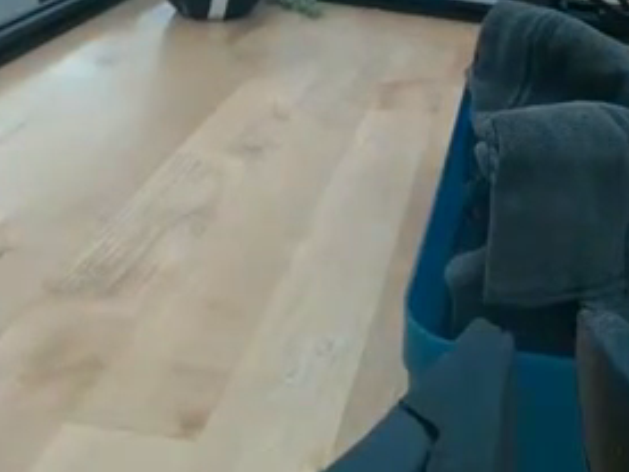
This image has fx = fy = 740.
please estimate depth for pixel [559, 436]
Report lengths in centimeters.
22.8 centimeters.
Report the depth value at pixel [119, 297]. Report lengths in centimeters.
34.3 centimeters.
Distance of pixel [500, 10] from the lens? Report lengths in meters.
0.334 meters.
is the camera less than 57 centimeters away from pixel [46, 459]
Yep.
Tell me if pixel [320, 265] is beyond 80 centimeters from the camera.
Nope.
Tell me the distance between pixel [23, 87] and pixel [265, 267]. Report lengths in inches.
10.1 inches.
